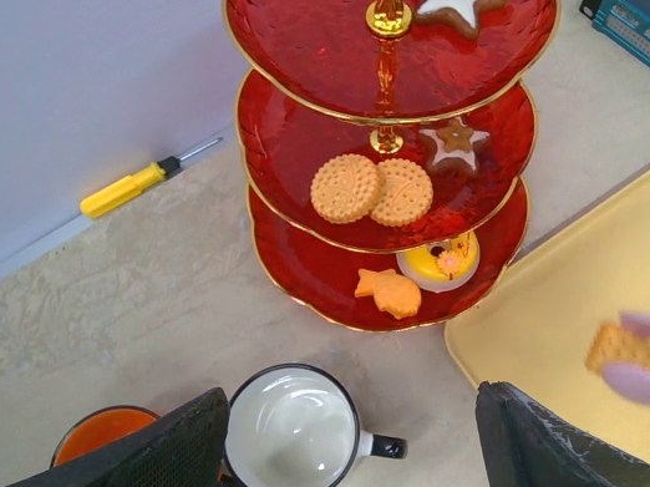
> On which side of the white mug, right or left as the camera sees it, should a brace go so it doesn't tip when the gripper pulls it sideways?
Right.
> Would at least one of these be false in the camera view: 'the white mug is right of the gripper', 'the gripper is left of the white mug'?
Yes.
